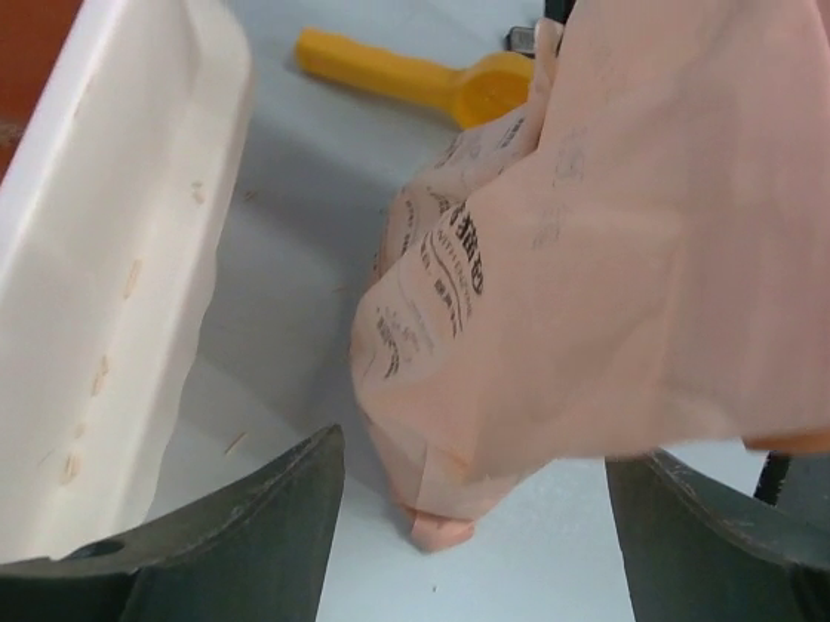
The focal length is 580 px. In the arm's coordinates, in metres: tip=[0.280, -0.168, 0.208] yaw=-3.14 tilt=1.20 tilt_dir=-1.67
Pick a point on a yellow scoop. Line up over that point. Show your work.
Yellow scoop: pixel (479, 92)
Going straight down, the gripper lands at: (393, 491)
Offset right in the picture ≈ 0.045 m
Offset up in the picture ≈ 0.263 m
Picture right, in the arm's axes = (cos(yaw), sin(yaw)) = (cos(-3.14), sin(-3.14)) = (-1.000, -0.002)
Picture up, in the arm's axes = (-sin(yaw), cos(yaw)) = (0.002, -1.000)
Move = offset right · picture right + offset up · picture up = 0.045 · (-1.000, -0.002) + 0.263 · (0.002, -1.000) = (-0.044, -0.263) m
New position = tip + move = (0.280, -0.168) + (-0.044, -0.263) = (0.236, -0.431) m
Length of the move = √((-0.044)² + (-0.263)²) = 0.267 m
Lined up to begin with (within 0.02 m)? 0.267 ≥ 0.02, so no
